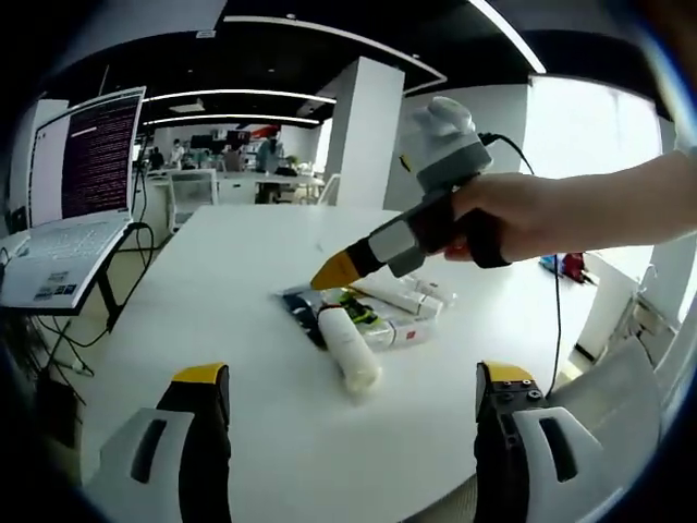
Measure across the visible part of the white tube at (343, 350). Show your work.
Actual size ≈ 4.0 cm
Opposite edges: (333, 356), (363, 340)
Size in pixels = √((363 − 333)² + (356 − 340)²) = 34 px
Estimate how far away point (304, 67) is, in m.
2.88
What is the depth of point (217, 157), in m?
3.80
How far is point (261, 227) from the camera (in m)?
0.73
